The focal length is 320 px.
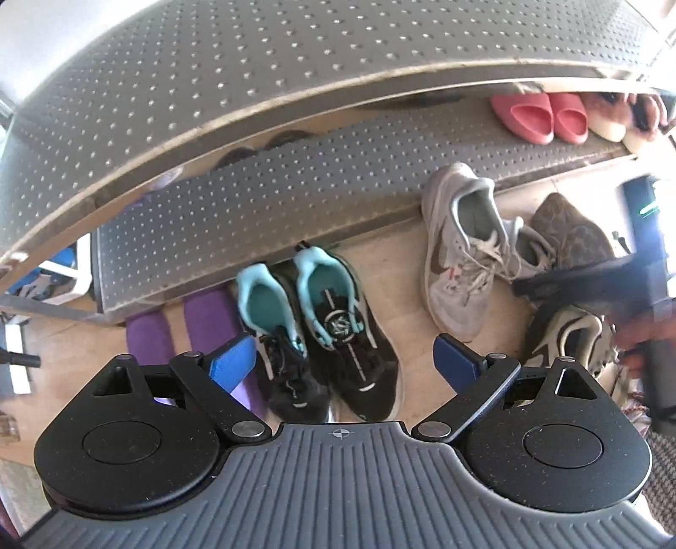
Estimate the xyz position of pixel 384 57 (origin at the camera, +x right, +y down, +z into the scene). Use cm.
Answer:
(2.9, -14.3, 18.3)

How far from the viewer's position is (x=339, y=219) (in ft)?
1.412

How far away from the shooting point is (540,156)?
0.444m

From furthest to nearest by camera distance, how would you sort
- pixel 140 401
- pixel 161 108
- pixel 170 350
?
pixel 170 350
pixel 161 108
pixel 140 401

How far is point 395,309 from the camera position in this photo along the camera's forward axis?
0.450 meters

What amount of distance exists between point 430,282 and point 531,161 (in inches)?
11.25

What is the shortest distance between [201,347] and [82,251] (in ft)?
0.970

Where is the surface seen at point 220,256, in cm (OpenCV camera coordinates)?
(-17.6, -1.0, 42.7)

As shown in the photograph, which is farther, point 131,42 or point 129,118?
point 131,42

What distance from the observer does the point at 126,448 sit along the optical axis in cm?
4.6

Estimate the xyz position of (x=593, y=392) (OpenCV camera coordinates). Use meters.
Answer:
(0.073, 0.038, 0.064)

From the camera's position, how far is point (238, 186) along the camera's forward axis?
451mm

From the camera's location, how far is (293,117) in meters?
0.173

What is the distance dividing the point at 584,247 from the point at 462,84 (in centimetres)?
29.6

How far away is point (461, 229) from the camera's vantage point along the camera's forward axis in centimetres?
35.5

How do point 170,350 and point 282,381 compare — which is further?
point 170,350

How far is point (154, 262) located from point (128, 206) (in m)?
0.293

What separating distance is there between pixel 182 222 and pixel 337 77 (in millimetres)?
365

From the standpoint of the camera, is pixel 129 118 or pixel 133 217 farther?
pixel 133 217

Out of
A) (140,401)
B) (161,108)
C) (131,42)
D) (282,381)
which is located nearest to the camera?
(140,401)

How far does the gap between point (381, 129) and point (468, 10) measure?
268mm

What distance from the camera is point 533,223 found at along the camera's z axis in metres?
0.461

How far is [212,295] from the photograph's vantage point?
44.1 centimetres
